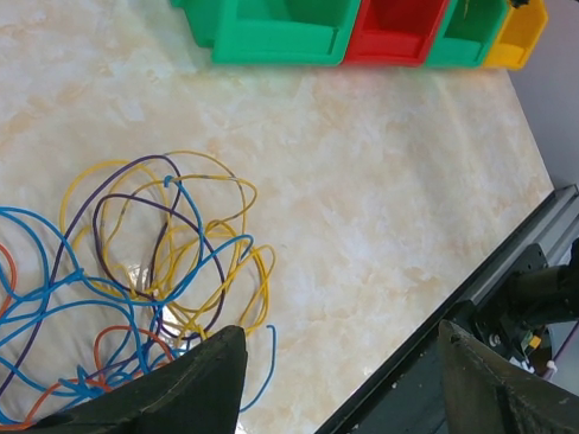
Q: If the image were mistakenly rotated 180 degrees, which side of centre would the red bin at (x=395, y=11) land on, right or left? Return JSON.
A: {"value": "left"}
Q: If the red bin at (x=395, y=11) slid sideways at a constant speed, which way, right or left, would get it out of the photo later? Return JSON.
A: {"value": "left"}
